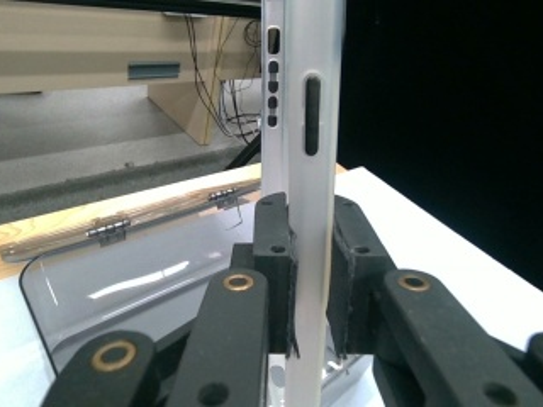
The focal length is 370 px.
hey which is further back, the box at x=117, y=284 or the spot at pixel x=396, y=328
the box at x=117, y=284
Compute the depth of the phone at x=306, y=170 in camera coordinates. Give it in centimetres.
approx. 8.2 centimetres
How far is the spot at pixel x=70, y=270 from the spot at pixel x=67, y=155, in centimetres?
approx. 129.8 centimetres
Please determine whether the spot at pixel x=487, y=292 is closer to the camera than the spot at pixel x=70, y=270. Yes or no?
no
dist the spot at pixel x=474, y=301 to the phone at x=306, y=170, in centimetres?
approx. 44.8 centimetres
